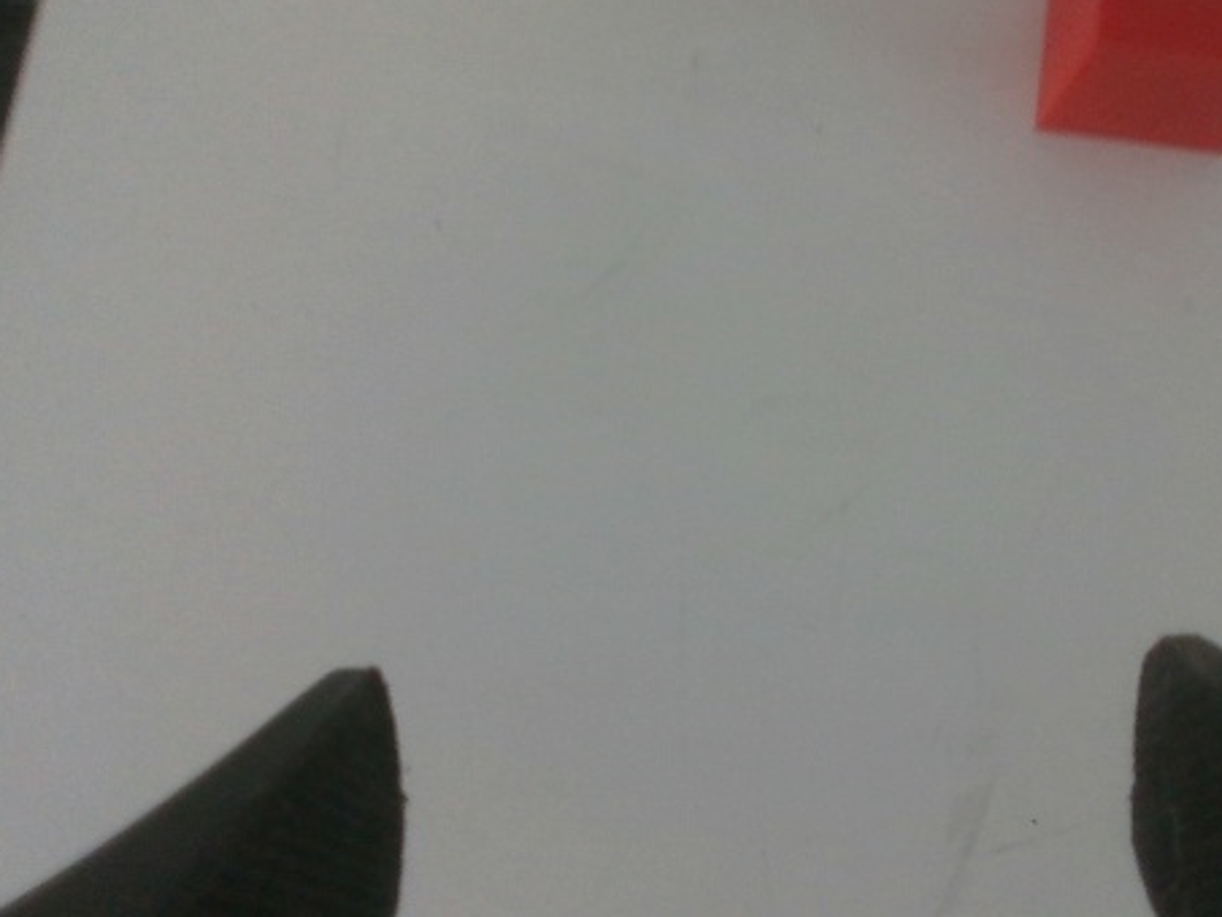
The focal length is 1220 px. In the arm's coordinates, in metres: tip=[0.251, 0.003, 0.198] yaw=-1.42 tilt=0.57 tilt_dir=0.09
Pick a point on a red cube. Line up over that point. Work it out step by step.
Red cube: at (1182, 41)
Spot straight below the gripper: (745, 692)
Error right in the image ≈ 0.098 m
Error up in the image ≈ 0.135 m
Image right, in the arm's axes = (cos(yaw), sin(yaw)) = (cos(-1.42), sin(-1.42)) = (0.150, -0.989)
Image up, in the arm's axes = (-sin(yaw), cos(yaw)) = (0.989, 0.150)
Move = error right · image right + error up · image up = 0.098 · (0.150, -0.989) + 0.135 · (0.989, 0.150) = (0.148, -0.077) m
New position = tip + move = (0.251, 0.003) + (0.148, -0.077) = (0.399, -0.074) m
Distance to move = √(0.148² + (-0.077)²) = 0.167 m
Already lined up (within 0.02 m)? 0.167 ≥ 0.02, so no
